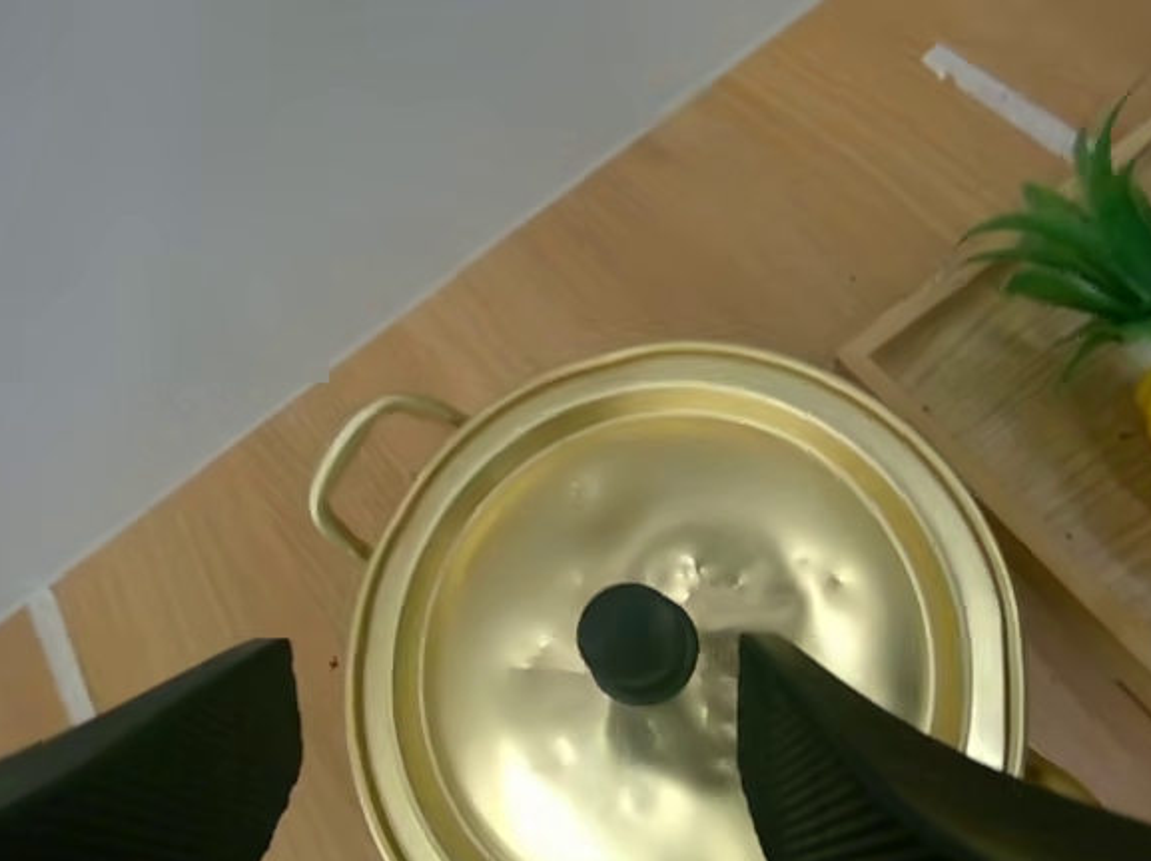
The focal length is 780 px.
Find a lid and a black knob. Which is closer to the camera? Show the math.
Lid: at (551, 816), depth ≈ 19.4 cm
Black knob: at (635, 636), depth ≈ 17.3 cm
Comparison: 17.3 < 19.4
Closer to the camera: black knob
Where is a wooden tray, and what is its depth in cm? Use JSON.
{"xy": [1060, 463], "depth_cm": 24.9}
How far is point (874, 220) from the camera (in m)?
0.305
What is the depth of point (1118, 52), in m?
0.301
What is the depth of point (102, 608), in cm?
33.7
